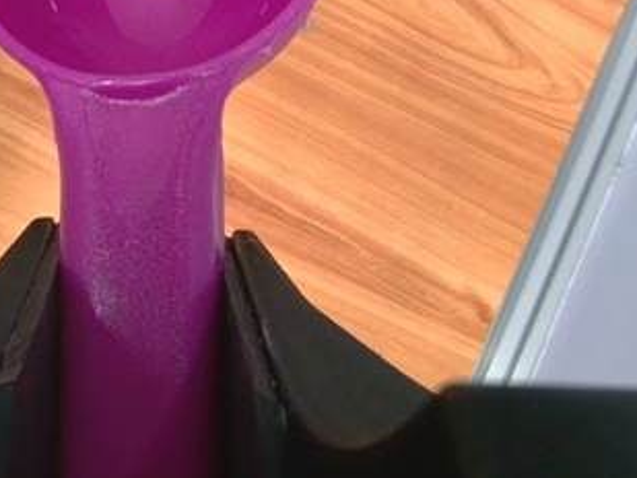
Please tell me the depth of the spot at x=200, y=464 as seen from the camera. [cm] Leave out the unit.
11.6

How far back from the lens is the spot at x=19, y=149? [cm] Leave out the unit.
33.4

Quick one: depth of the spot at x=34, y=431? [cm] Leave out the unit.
9.0

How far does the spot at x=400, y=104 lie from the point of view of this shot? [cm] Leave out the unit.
40.1

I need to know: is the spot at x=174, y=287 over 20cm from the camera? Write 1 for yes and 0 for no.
0

